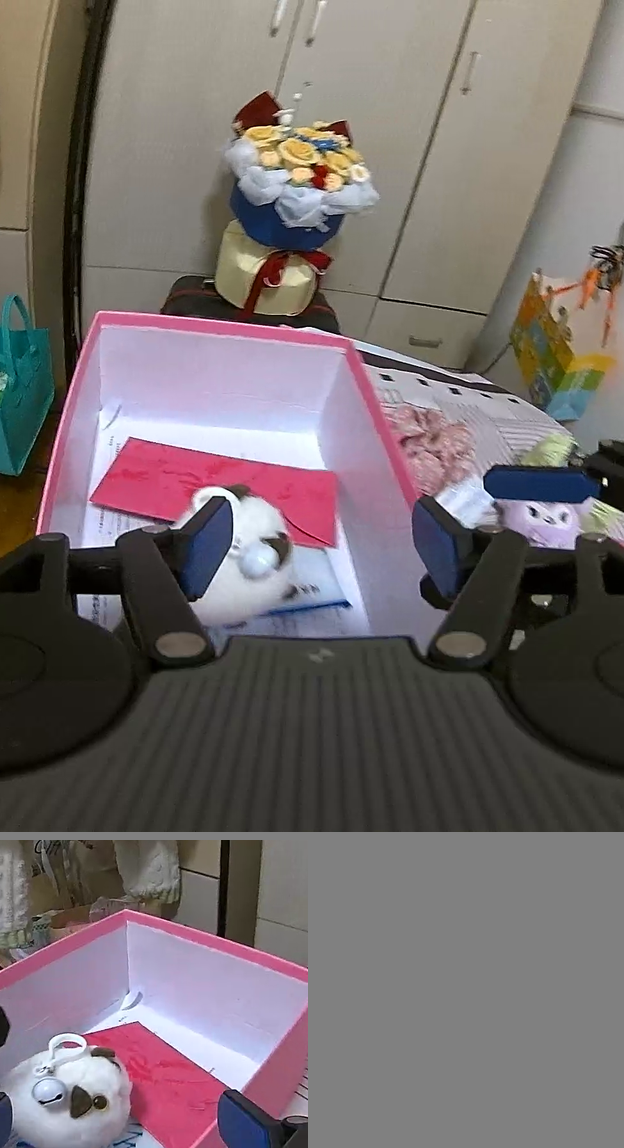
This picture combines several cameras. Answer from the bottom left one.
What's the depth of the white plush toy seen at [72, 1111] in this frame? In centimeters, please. That's 25.5 centimeters.
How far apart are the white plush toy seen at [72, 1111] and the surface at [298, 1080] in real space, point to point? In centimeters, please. roughly 20.0 centimeters
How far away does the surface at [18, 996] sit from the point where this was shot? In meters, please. Close to 0.350 meters.
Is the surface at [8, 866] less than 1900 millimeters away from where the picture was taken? Yes.
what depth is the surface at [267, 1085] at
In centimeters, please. Somewhere near 26.9 centimeters.
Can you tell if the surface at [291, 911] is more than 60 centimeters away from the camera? Yes.
